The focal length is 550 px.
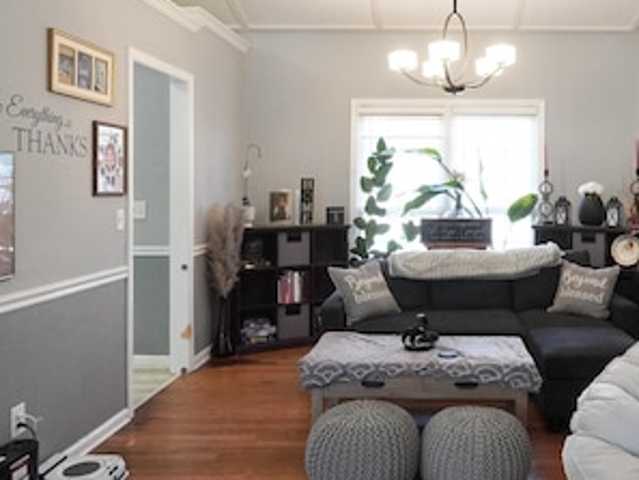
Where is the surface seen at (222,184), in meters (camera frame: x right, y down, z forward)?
(-0.80, -0.52, 5.21)

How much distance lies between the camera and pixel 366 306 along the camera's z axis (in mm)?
4045

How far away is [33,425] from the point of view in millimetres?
3045

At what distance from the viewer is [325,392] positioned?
10.4 ft

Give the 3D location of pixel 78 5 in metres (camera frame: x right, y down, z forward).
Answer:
(-1.25, -1.29, 3.26)

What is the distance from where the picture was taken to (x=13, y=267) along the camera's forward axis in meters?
2.94

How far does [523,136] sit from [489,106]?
47 cm

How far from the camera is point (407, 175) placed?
5.44 meters

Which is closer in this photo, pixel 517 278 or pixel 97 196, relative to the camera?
pixel 97 196

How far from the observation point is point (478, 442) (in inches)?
97.6

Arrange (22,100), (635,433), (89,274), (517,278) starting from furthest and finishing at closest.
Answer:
(517,278) → (89,274) → (22,100) → (635,433)

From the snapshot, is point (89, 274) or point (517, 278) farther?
point (517, 278)

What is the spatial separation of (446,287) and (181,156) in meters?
2.30

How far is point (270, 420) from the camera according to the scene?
365 cm

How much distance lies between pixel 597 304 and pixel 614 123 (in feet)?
7.31

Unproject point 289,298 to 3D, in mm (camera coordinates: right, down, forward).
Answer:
(-206, 501, 5178)

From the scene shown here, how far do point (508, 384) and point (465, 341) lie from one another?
20.2 inches

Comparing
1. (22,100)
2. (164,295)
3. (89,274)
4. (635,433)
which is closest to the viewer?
(635,433)

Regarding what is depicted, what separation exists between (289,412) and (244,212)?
6.31 feet

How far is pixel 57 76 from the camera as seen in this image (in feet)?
10.2

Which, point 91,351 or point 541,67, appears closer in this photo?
point 91,351

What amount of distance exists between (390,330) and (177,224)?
6.14 ft

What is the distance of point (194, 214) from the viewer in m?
4.68
